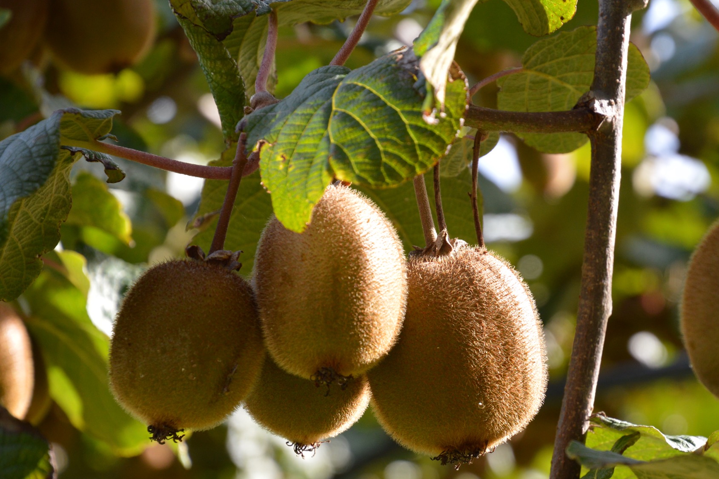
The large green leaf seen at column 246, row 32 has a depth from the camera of 513 mm.
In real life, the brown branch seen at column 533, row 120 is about 44 mm long.
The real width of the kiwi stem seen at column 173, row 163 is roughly 3 mm.
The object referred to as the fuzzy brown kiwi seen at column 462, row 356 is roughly 68 mm long.
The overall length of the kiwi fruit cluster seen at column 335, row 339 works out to 133 mm.
